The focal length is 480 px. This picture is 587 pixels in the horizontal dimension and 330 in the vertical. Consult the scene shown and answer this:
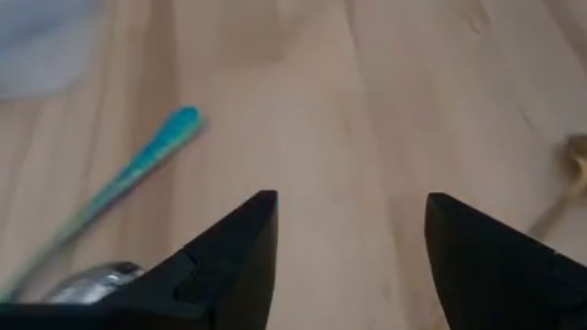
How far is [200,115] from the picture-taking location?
284 millimetres

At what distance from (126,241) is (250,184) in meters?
0.068

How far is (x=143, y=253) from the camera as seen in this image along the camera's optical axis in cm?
24.1

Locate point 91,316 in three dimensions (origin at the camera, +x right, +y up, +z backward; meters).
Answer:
(-0.014, -0.011, -0.035)

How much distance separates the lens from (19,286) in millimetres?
237

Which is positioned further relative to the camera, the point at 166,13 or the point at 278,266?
the point at 166,13

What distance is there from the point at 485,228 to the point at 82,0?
345 millimetres

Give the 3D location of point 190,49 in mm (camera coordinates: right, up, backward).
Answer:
(-68, 77, -315)

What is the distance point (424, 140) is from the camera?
0.858 ft

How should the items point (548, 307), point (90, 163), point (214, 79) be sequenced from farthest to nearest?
point (214, 79)
point (90, 163)
point (548, 307)

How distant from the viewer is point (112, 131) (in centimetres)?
28.3

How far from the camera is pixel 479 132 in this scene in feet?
0.857

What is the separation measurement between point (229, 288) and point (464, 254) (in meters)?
0.044

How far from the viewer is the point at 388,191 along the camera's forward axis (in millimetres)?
247

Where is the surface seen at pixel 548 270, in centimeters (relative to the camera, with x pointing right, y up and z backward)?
(3.7, -1.5, -6.8)

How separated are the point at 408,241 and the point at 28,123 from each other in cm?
23.2

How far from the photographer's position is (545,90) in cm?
27.3

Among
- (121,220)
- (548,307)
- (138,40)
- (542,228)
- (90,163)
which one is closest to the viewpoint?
(548,307)

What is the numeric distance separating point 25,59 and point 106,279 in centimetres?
17.0

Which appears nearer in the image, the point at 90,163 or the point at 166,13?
the point at 90,163

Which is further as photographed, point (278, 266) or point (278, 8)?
point (278, 8)

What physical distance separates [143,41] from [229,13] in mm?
62

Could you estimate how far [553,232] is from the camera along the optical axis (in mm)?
228
